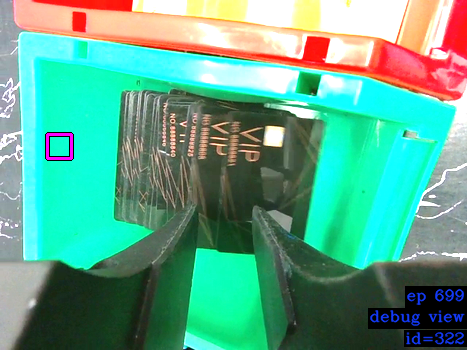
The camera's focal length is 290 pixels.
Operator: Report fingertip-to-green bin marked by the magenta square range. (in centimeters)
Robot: 8.8 centimetres.
